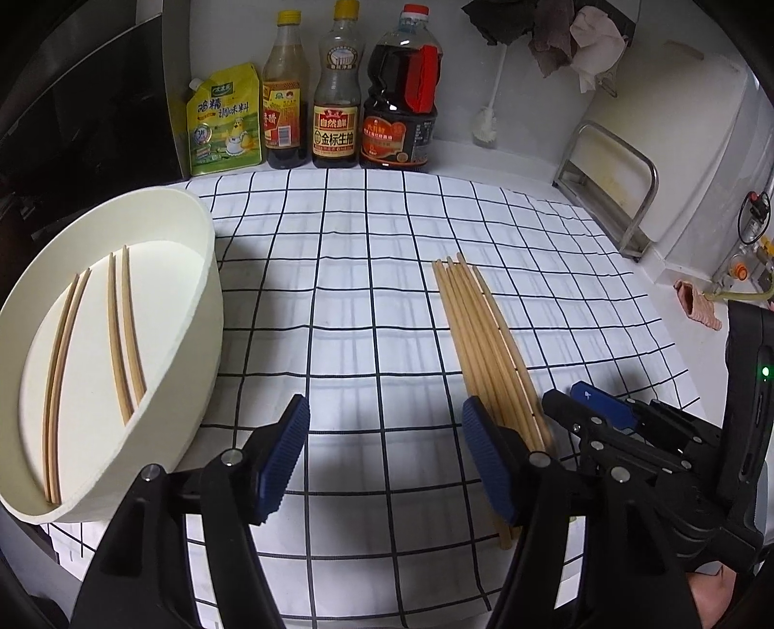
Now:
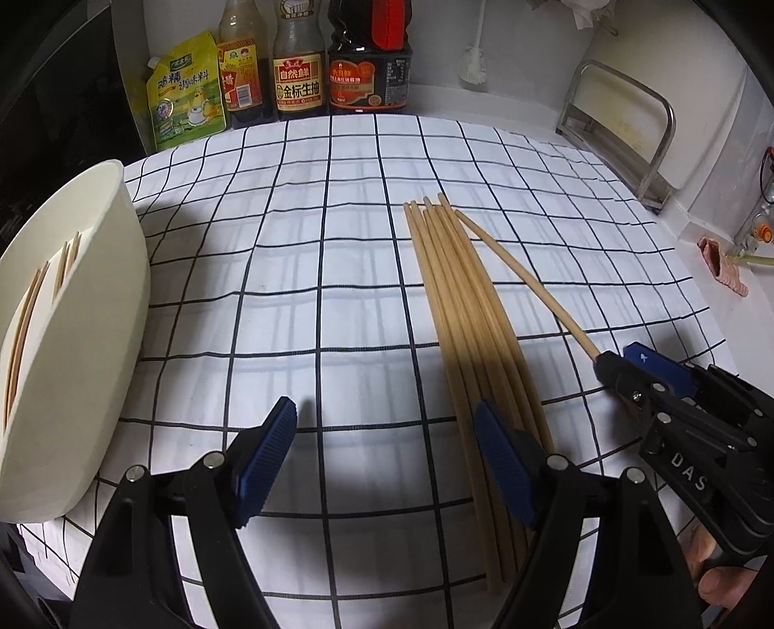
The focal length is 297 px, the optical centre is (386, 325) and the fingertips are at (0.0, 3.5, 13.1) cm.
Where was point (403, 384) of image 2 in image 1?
[438, 400]
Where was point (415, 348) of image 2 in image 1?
[445, 375]
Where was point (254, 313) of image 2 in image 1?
[322, 343]
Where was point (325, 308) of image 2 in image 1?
[380, 344]
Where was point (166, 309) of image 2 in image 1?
[237, 333]
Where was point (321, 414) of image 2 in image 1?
[383, 420]
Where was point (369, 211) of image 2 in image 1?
[404, 265]
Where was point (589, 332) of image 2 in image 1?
[568, 365]
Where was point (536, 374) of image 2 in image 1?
[530, 395]
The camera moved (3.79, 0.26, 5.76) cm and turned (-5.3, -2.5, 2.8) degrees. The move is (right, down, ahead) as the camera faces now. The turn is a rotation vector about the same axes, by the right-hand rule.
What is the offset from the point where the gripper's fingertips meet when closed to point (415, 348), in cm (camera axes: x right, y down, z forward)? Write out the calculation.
Match in image 1: (445, 375)
Lens distortion: small
With the camera's turn undone = (445, 375) rotated by (5.3, 2.5, -2.8) degrees = (460, 344)
Parallax in x = 460 - 415 = 45 px
Pixels from centre = 460 - 386 = 74 px
Depth = (focal length · move right - pixels from centre · move ahead) / parallax = (297 · 3.79 - 74 · 5.76) / 45 = (1125.63 - 426.24) / 45 = 699.39 / 45 = 15.5 cm
Right of the camera = (x - centre x) · depth / focal length = (415 - 386) · 15.5 / 297 = 1.5 cm
Down from the camera = (y - centre y) · depth / focal length = (348 - 325) · 15.5 / 297 = 1.2 cm
From the fingertips = (right, down, depth) - fingertips = (1.5, 1.2, 15.5) - (0.0, 3.5, 13.1) = (1.5, -2.3, 2.4) cm
Would closing now pinch that exact spot? no
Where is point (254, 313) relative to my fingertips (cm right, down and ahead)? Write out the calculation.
Match in image 1: (322, 343)
Lens distortion: too large to triangulate
Depth by eye ≈ 15.5 cm
Right of the camera ≈ -7.4 cm
Down from the camera ≈ -0.7 cm
From the fingertips = (right, down, depth) - fingertips = (-7.4, -0.7, 15.5) - (0.0, 3.5, 13.1) = (-7.4, -4.2, 2.4) cm
Would closing now pinch that exact spot? no
